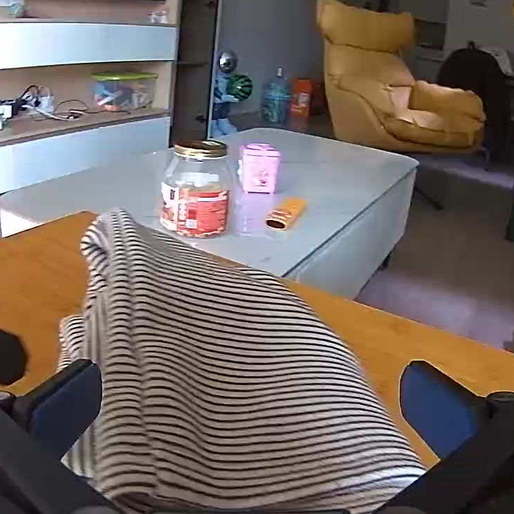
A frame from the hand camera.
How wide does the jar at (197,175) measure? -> ~0.107 meters
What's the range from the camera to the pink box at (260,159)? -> ~1.035 meters
